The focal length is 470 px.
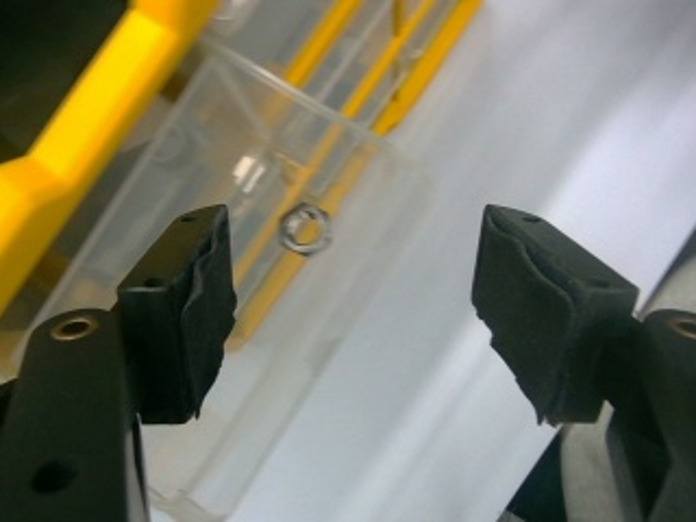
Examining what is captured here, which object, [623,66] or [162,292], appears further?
[623,66]

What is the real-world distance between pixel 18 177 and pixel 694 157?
0.486 metres

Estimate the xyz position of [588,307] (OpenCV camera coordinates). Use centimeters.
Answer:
(3.9, 0.8, 7.8)

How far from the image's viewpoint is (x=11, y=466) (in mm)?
49

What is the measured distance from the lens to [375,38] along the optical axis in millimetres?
285

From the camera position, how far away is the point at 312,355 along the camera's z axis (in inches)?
16.44

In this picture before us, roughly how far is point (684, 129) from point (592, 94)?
80mm

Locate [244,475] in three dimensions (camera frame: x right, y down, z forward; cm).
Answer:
(-9.1, 18.8, 40.8)

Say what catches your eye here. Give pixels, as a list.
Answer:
- nut (305, 227)

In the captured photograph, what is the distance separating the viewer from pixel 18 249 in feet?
0.404

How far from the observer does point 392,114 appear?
0.415 metres

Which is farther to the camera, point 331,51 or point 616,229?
point 616,229

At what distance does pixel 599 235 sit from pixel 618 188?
0.046 metres

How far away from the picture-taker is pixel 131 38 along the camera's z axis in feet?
0.423

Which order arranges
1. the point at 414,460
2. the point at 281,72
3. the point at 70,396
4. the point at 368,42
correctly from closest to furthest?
the point at 70,396, the point at 281,72, the point at 368,42, the point at 414,460

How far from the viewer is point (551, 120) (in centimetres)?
42.7

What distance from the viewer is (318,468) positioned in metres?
0.404

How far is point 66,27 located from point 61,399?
0.401ft
